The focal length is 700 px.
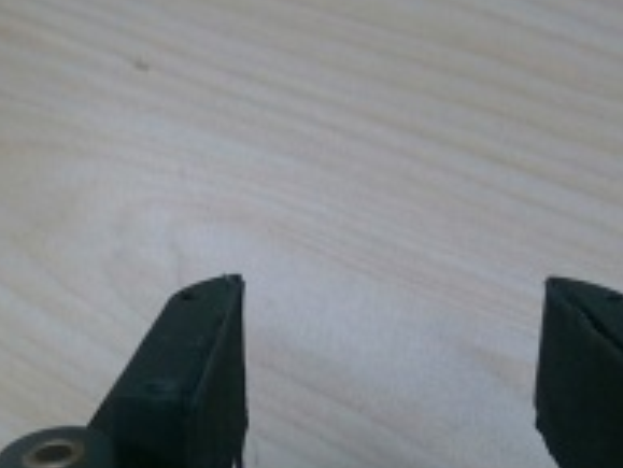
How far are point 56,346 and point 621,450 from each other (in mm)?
107

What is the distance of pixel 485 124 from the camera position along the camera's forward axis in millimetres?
175

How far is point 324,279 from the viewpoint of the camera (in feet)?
0.488

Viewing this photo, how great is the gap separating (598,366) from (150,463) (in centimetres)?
5.1

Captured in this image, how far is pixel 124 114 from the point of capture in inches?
6.94

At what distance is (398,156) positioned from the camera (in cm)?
16.9

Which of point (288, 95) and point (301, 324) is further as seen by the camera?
point (288, 95)

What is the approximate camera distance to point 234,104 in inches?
7.02

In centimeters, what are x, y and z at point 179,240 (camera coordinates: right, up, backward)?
(-2.9, -0.2, -15.5)

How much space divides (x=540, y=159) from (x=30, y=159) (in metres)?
0.121

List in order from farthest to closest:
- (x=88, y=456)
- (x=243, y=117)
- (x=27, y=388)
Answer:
(x=243, y=117)
(x=27, y=388)
(x=88, y=456)

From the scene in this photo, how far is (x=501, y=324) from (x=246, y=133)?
7.6 cm

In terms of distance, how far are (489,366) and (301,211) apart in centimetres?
5.4

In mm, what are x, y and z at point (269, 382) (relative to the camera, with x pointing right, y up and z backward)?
(-8, -29, -135)

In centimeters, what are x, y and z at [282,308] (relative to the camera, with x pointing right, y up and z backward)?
(-0.6, -1.5, -14.5)

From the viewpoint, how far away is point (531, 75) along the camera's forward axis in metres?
0.185

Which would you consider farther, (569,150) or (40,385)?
(569,150)

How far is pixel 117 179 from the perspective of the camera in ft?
0.540

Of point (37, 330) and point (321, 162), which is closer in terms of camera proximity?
point (37, 330)

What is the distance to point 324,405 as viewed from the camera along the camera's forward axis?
13.2 cm

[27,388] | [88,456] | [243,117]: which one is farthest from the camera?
[243,117]

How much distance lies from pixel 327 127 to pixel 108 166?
0.174ft

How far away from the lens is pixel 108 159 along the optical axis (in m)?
0.168
